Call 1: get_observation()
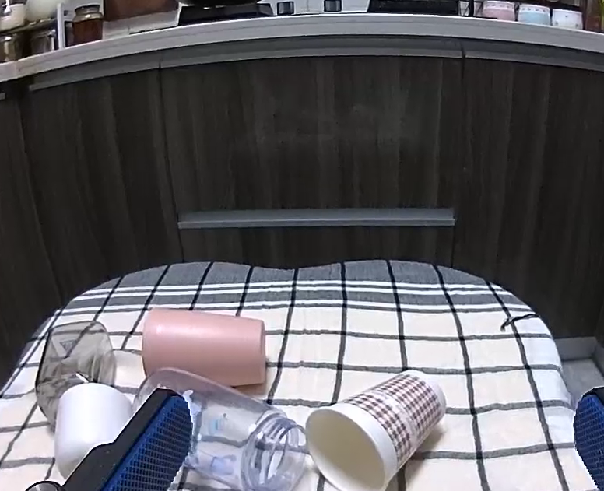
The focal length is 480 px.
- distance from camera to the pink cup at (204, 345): 40 centimeters.
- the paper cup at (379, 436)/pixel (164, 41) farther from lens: Pixel (164, 41).
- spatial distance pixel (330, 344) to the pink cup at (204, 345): 14 centimeters.
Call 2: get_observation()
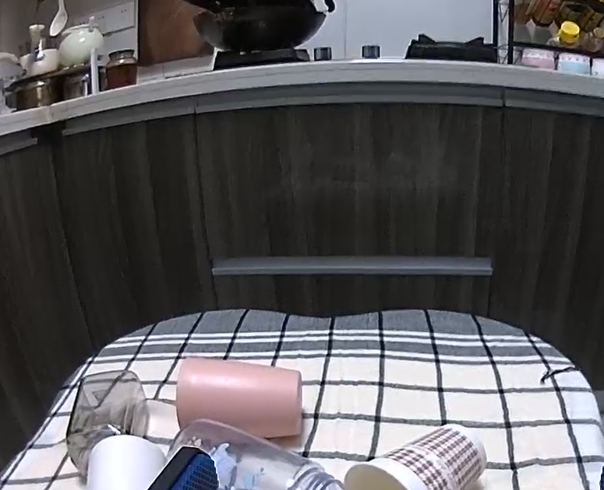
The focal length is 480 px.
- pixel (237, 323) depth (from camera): 63 centimeters.
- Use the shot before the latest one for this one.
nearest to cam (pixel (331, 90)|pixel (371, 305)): Pixel (371, 305).
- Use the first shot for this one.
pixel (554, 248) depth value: 94 centimeters.
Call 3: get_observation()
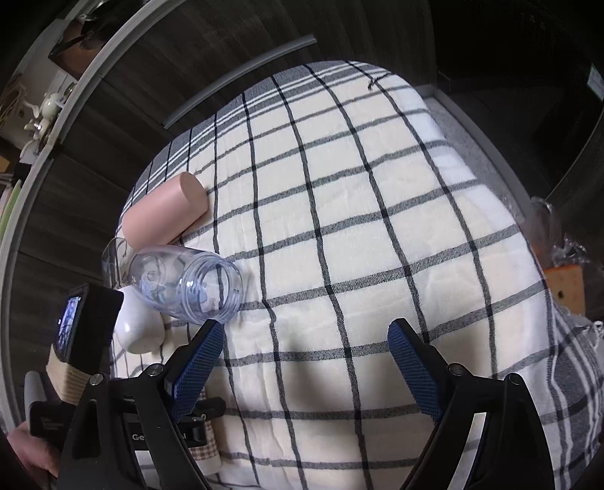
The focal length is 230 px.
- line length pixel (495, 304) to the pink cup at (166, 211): 32 centimeters.
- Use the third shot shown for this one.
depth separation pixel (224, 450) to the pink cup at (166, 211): 5 centimeters.
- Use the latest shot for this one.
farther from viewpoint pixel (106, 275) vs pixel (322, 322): Pixel (106, 275).
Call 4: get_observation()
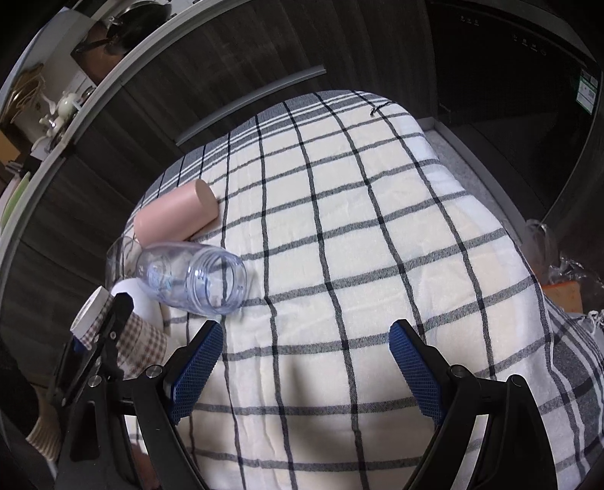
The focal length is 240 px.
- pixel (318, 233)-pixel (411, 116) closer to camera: Pixel (318, 233).
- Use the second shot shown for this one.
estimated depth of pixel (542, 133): 81 centimeters.
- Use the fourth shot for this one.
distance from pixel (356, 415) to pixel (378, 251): 14 centimeters.
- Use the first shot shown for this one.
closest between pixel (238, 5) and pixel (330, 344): Pixel (330, 344).
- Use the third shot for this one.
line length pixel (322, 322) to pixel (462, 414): 14 centimeters.
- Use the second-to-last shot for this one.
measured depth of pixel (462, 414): 5 centimeters.
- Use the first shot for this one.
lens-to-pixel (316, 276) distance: 61 centimeters.
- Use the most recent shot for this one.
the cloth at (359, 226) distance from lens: 21 centimeters.
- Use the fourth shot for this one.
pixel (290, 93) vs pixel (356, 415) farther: Pixel (290, 93).
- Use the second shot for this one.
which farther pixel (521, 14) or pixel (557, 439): Pixel (521, 14).
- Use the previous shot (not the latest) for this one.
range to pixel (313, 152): 23 centimeters.
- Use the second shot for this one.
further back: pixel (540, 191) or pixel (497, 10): Pixel (497, 10).
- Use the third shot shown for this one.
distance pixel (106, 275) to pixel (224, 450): 28 centimeters.
